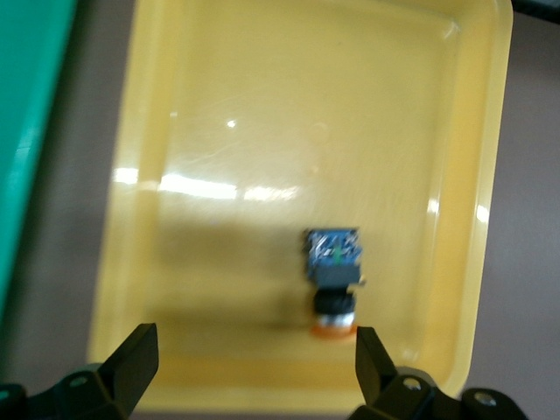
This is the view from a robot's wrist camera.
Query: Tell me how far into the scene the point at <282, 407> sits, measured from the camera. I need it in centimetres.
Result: Roughly 23.1cm.
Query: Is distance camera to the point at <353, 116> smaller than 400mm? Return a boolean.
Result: true
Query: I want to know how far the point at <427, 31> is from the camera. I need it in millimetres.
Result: It's about 275mm away.
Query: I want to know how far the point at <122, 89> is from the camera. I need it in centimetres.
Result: Roughly 23.3cm from the viewpoint.
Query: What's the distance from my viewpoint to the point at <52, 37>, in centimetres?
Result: The camera is 20.3cm from the point at <52, 37>.
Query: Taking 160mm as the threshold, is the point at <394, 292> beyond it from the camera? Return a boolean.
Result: true
